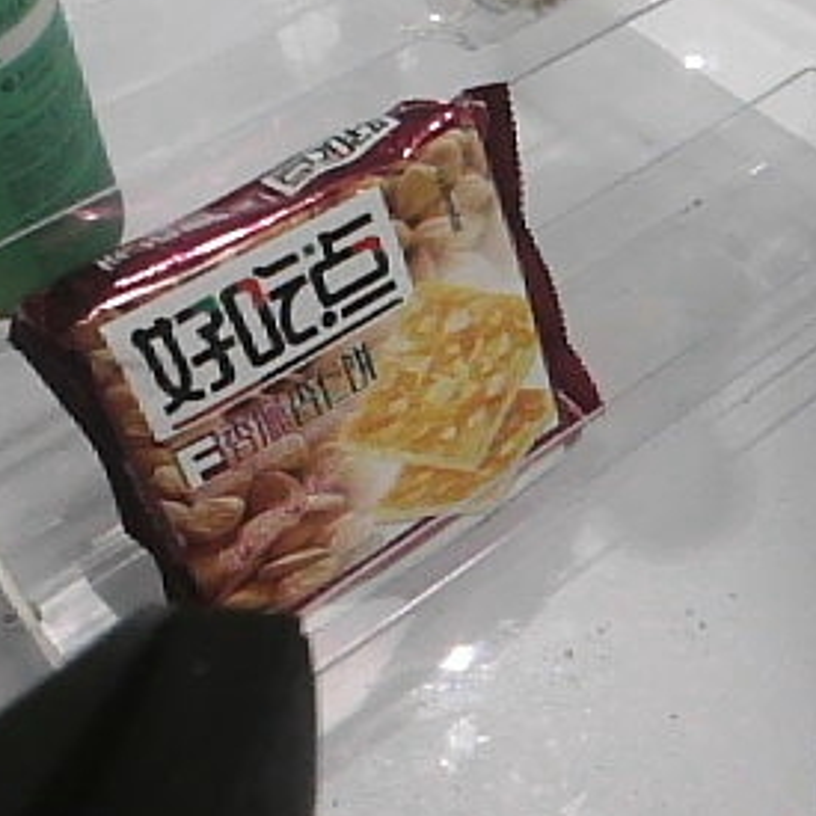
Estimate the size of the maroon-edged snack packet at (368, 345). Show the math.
Real span ≈ 13.5 cm
Edges: (110, 481), (538, 256)
Span in the image = sqrt((538 - 110)^2 + (481 - 256)^2) = 484 px
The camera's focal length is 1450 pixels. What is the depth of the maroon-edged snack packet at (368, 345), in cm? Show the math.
Distance from the camera = focal length * real span / span in the image = 1450 * 13.5 / 484 = 40.4 cm
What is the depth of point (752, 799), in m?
0.393
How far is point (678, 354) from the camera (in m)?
0.501
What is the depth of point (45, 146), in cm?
35.2
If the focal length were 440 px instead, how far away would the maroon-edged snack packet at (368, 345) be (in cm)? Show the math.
Distance from the camera = focal length * real span / span in the image = 440 * 13.5 / 484 = 12.3 cm
